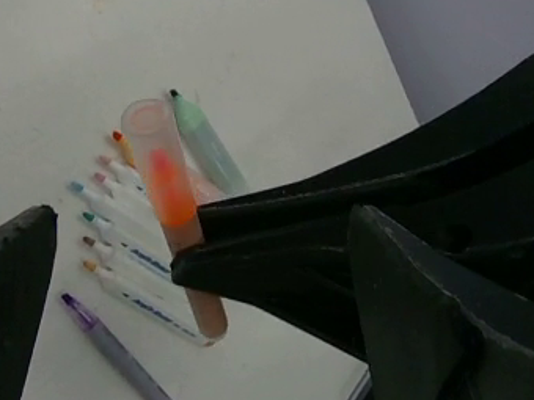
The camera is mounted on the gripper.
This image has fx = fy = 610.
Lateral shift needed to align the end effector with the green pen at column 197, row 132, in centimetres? Roughly 2.4 cm to the left for the green pen at column 197, row 132.
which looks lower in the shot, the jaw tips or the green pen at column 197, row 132 The jaw tips are lower in the shot.
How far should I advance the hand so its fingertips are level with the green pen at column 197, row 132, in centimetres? I'd say 20.5 cm.
